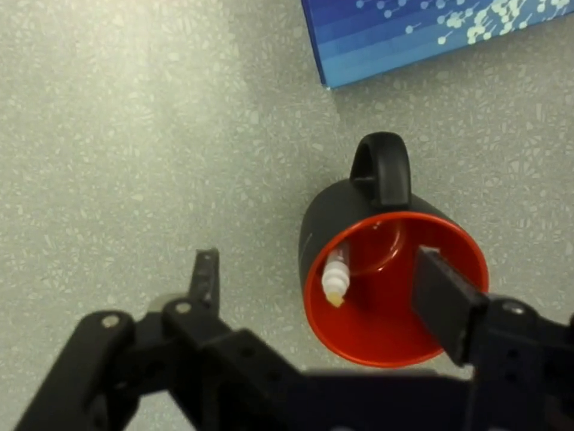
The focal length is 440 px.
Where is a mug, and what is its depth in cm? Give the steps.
Position in the image: (366, 216)
Edges: (306, 314), (444, 214)
Apparent size = √((444 - 306)² + (314 - 214)²) = 170 px
True size ≈ 8.0 cm
Distance from the camera = focal length × true size / apparent size = 440 × 8.0 / 170 = 20.7 cm
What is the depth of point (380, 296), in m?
0.273
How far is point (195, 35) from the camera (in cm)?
25.3
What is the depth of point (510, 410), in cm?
7.5
